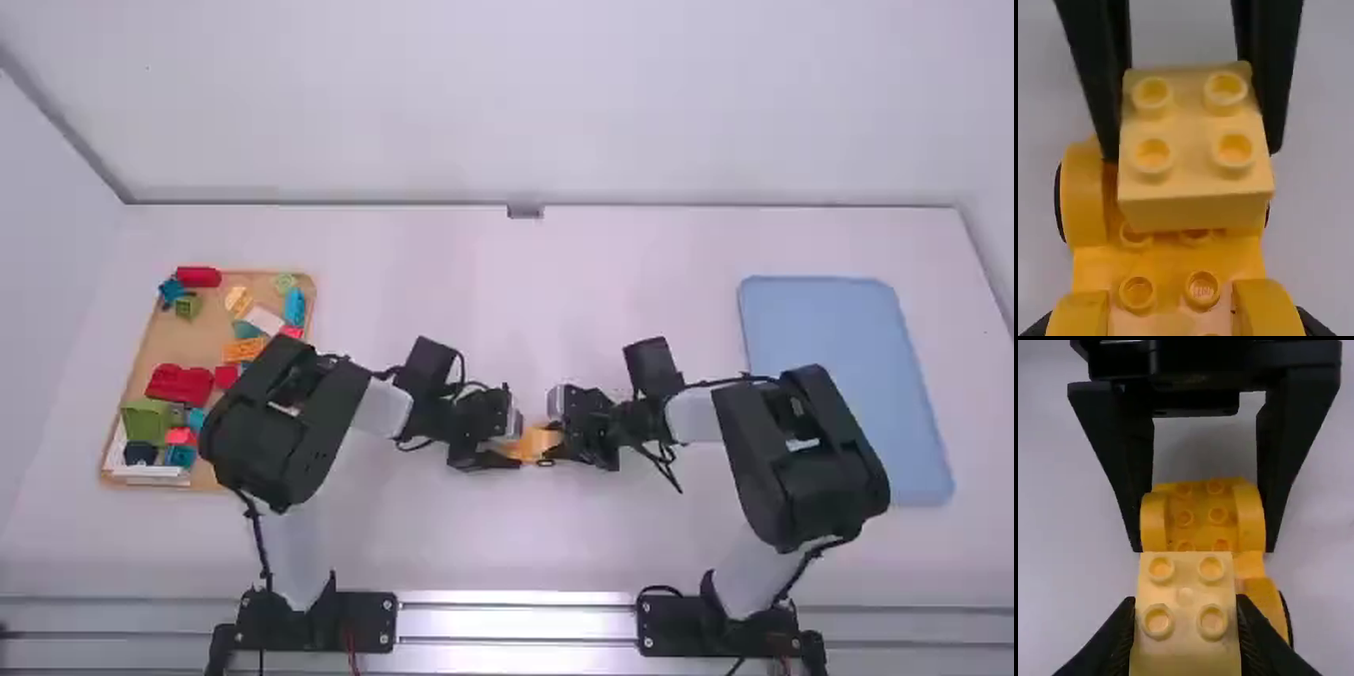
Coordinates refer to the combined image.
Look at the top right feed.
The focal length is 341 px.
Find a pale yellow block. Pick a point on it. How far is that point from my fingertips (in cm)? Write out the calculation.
Where the fingertips would meet: at (1176, 327), depth ≈ 9.5 cm
Pale yellow block: at (1195, 182), depth ≈ 7.1 cm
Ahead = object depth - fingertip depth = 7.1 - 9.5 = -2.4 cm
Right of the fingertips ≈ 0.4 cm
Down from the fingertips ≈ -3.9 cm
Total distance = √(ahead² + right² + down²) = √((-2.4)² + 0.4² + (-3.9)²) = 4.6 cm
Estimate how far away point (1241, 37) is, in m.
0.095
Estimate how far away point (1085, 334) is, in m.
0.072
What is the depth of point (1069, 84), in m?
0.152
